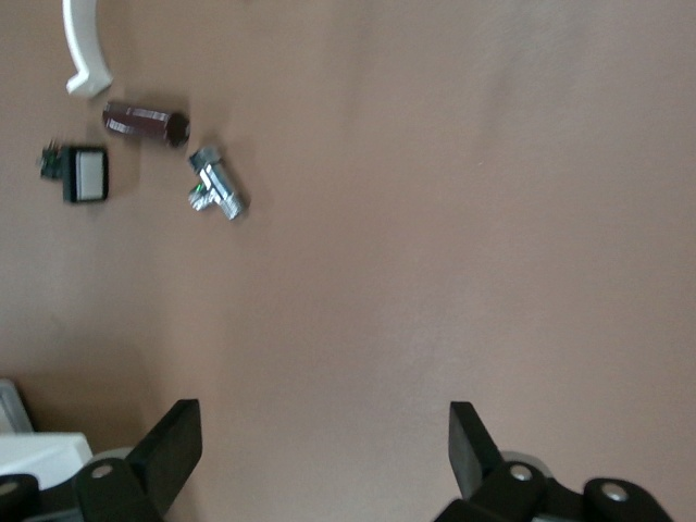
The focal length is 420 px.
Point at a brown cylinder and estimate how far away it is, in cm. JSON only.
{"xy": [124, 119], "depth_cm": 33.3}
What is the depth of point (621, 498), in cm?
9.3
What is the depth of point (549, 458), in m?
0.35
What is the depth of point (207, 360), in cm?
41.0
